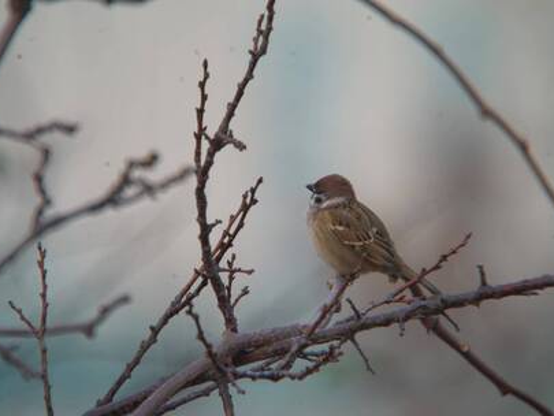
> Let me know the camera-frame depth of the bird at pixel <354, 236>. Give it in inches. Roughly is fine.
Somewhere near 35 inches.
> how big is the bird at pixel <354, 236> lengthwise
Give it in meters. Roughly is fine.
0.13 meters.
